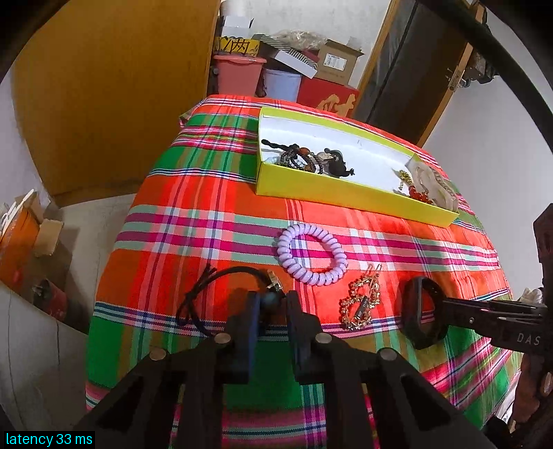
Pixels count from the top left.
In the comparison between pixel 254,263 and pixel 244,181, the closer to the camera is pixel 254,263.
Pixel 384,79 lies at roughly 47.7 inches from the camera.
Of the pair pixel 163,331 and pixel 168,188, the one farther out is pixel 168,188.
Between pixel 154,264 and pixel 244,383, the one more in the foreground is pixel 244,383.
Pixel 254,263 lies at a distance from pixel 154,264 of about 2.7 inches.
